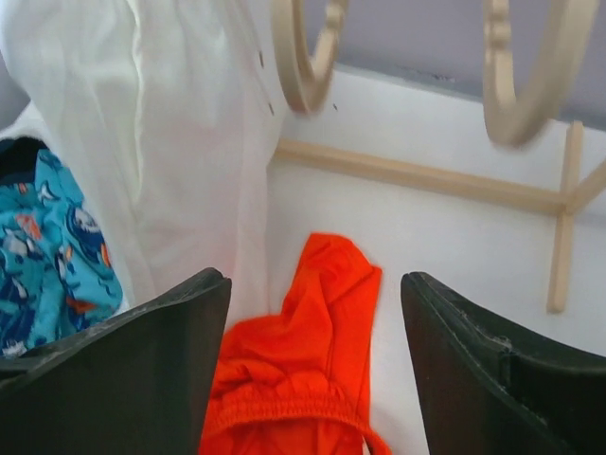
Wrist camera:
Operator: Say how far point 369,107 is from point 383,429. Report lengths in inches. Roughly is fine. Tell me briefly.
Robot: Approximately 18 inches.
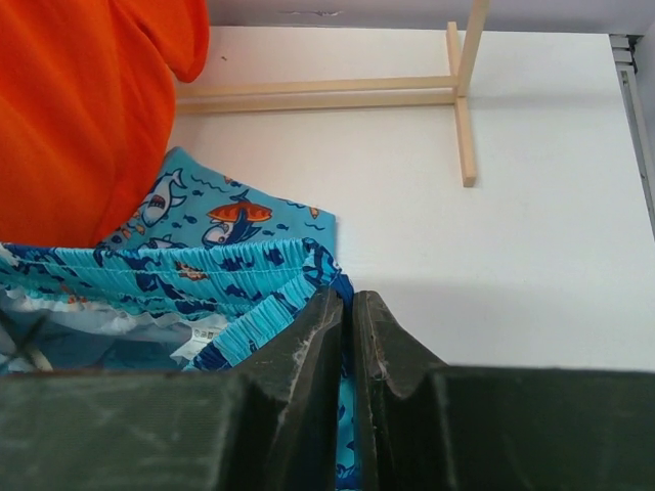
Operator: Say how far point 448,94 is from point 335,180. Report lengths in inches. Roughly is fine. Tell me briefly.
Robot: Approximately 8 inches.
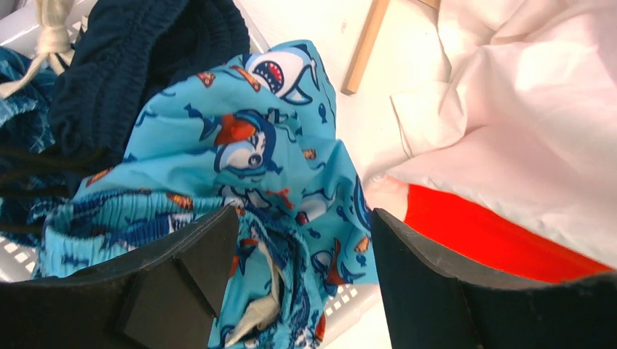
Operator: Say how far point 141,230 is from point 127,35. Report lengths in inches. Roughly is fine. Tell me briefly.
Robot: Approximately 5 inches.
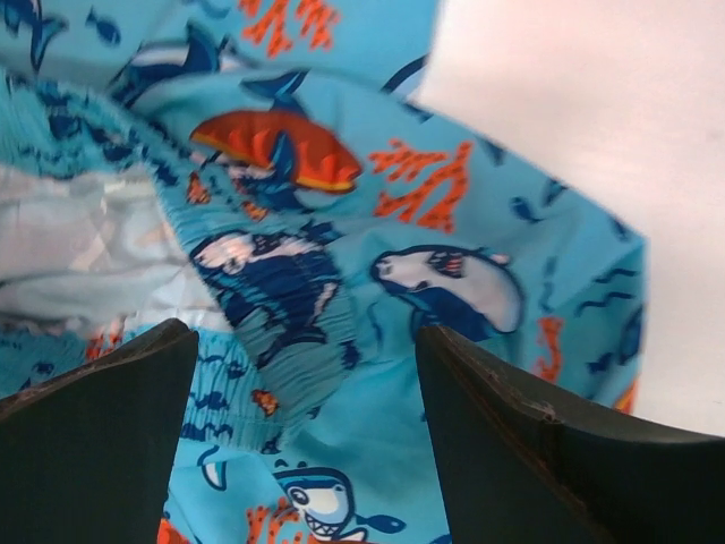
Operator: Say how far point 581,331 is from point 373,426. Report lengths in inches. Roughly is fine. Tell me briefly.
Robot: Approximately 4 inches.
